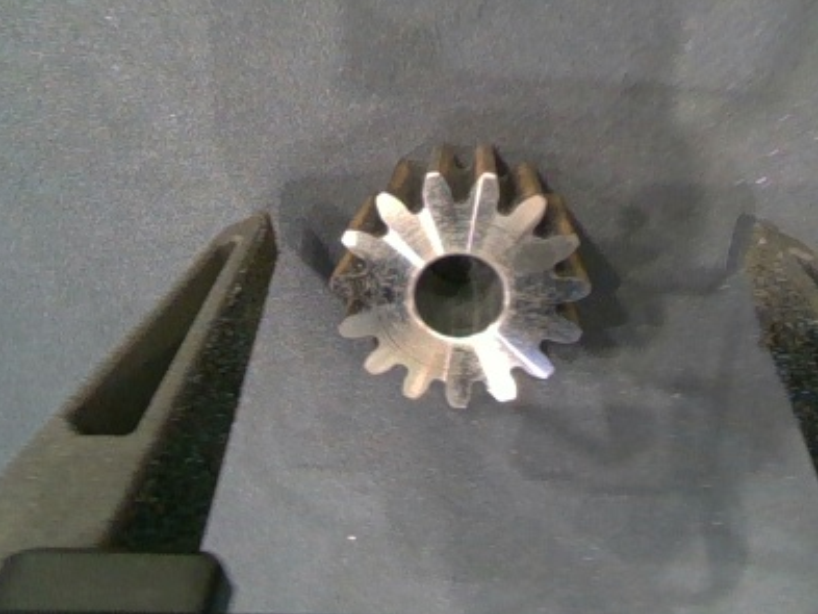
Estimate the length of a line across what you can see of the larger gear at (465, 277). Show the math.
Physical size ≈ 4.0 cm
Opposite edges: (399, 365), (539, 182)
Size in the image = sqrt((539 - 399)^2 + (365 - 182)^2) = 230 px
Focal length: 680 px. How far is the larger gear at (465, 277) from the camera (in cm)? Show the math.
Depth = focal length * physical size / size in the image = 680 * 4.0 / 230 = 11.8 cm
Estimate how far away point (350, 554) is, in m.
0.165
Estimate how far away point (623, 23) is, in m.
0.119
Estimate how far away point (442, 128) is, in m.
0.126
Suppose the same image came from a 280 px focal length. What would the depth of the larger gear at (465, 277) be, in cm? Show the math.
Depth = focal length * physical size / size in the image = 280 * 4.0 / 230 = 4.9 cm
